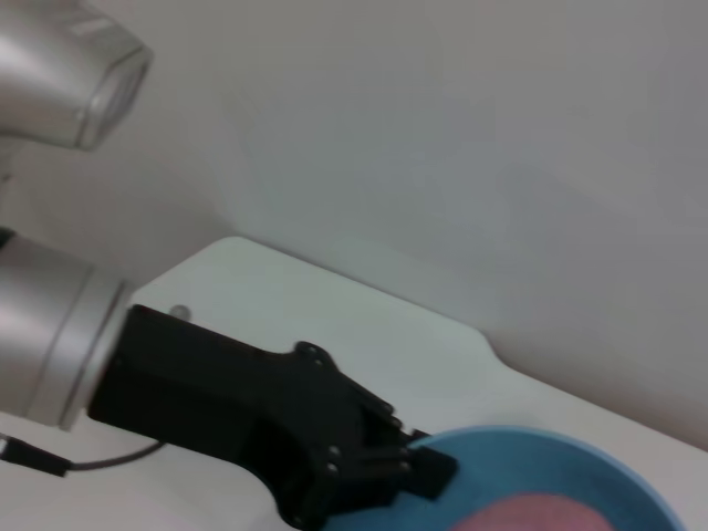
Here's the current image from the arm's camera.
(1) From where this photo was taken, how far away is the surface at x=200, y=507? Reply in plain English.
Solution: About 46 cm from the camera.
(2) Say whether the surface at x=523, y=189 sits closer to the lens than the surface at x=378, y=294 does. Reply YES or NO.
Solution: YES.
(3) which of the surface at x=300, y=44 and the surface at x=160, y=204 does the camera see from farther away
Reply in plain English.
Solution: I'd go with the surface at x=160, y=204.
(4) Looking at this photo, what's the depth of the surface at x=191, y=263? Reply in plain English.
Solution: The depth is 77 cm.
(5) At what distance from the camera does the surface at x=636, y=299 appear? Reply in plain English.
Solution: Its depth is about 40 cm.
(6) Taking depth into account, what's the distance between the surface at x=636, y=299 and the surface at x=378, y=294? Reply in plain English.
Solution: Looks like 26 cm.
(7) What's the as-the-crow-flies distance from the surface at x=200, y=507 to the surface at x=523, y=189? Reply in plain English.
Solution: Somewhere around 30 cm.
